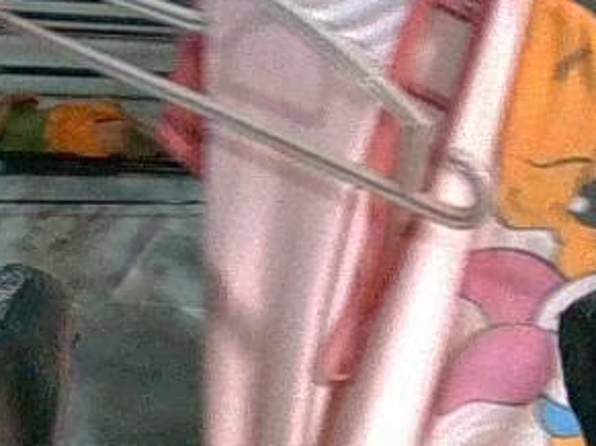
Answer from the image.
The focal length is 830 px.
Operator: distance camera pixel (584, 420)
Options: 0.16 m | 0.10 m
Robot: 0.10 m
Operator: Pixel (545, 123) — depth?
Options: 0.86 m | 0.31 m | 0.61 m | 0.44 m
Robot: 0.44 m
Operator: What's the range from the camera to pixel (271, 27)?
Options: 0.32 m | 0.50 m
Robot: 0.50 m
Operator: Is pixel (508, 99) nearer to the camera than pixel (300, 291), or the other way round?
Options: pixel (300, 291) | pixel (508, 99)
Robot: pixel (508, 99)
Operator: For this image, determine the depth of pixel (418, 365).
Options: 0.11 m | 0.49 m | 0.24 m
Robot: 0.49 m
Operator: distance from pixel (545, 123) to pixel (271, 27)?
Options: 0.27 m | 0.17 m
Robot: 0.17 m
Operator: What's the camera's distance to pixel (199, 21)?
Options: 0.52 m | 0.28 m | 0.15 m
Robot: 0.52 m
